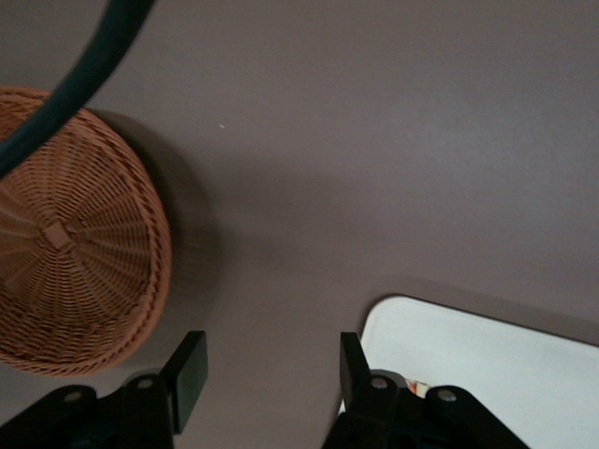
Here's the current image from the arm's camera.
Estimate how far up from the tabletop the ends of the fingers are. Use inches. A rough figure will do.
8
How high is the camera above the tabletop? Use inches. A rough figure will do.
14
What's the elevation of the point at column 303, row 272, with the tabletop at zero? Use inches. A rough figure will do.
0
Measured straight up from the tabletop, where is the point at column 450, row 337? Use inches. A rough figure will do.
0
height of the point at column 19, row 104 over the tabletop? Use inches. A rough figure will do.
2
